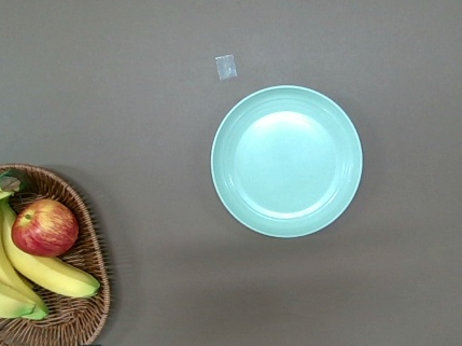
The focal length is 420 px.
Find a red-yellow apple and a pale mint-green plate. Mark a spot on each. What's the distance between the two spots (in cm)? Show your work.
Red-yellow apple: pixel (46, 227), depth ≈ 52.9 cm
Pale mint-green plate: pixel (288, 157), depth ≈ 56.2 cm
Difference across the image ≈ 32.3 cm
Depth difference = 56.2 − 52.9 = 3.3 cm
Straight-line distance = √(difference across the image² + depth difference²) = √(32.3² + 3.3²) = 32.5 cm
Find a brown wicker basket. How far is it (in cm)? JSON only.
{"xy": [74, 321], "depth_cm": 60.2}
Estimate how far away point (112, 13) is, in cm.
55.3
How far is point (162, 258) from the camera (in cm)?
59.1
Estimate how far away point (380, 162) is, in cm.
56.3
